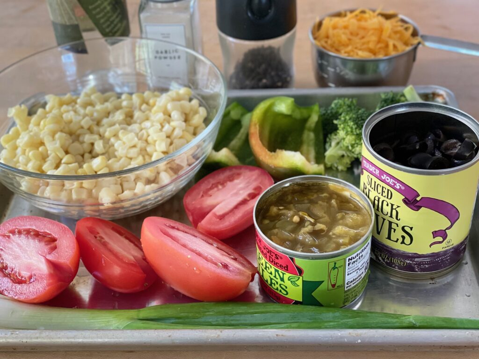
Q1. At what distance from the camera does the spot at x=187, y=7 appear? Report lengths in centimetres.
A1. 59.5 cm or so.

Q2. At what distance from the camera does the broccoli floret at x=345, y=135 appear? Report lengths in centimetres.
A2. 54.1 cm or so.

Q3. At what distance from the camera does the shredded cheddar cheese appear? Report lengths in centimetres.
A3. 61.4 cm or so.

